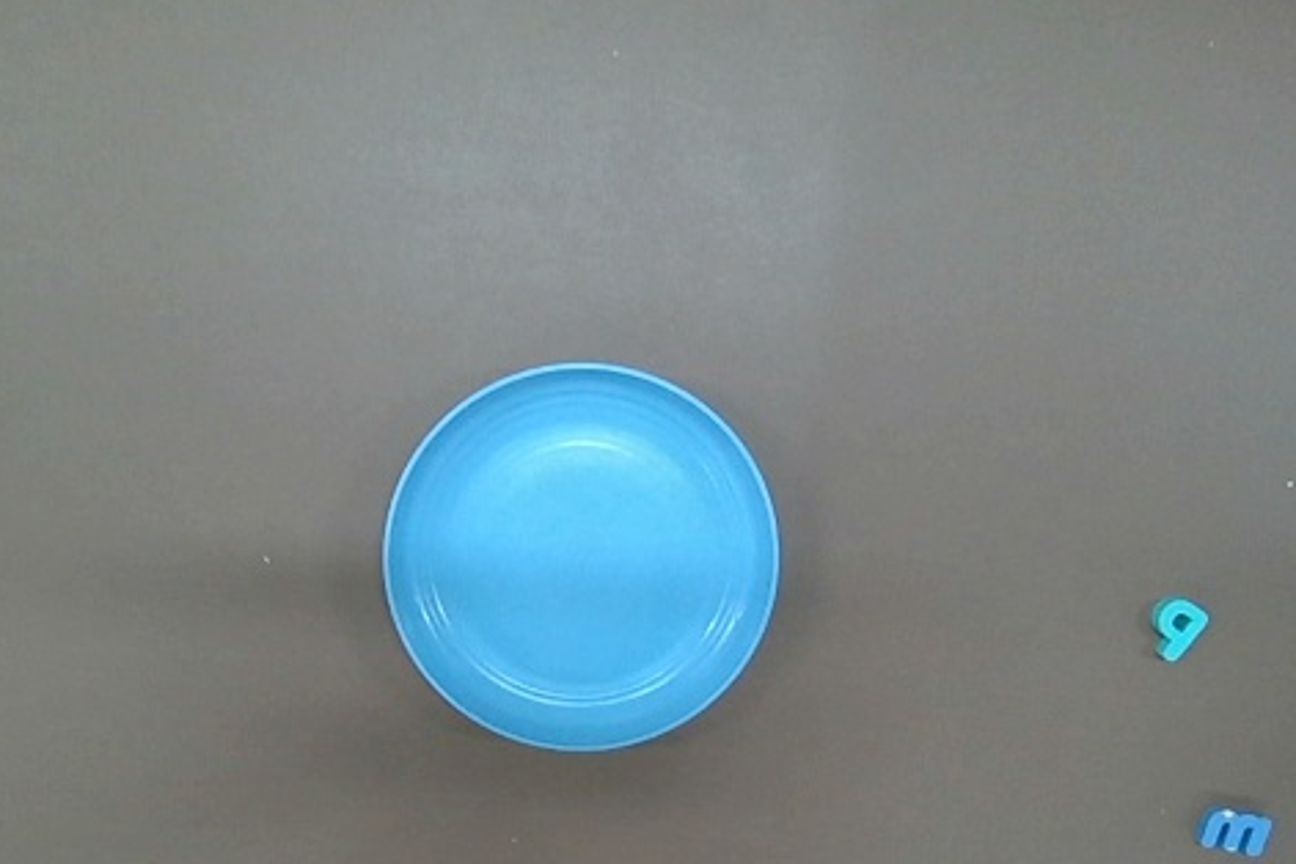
Operator: Would a 5.4 in slot accommodate the blue plate at 584,551 widthwise? Write 1 for yes and 0 for no.
Robot: 0
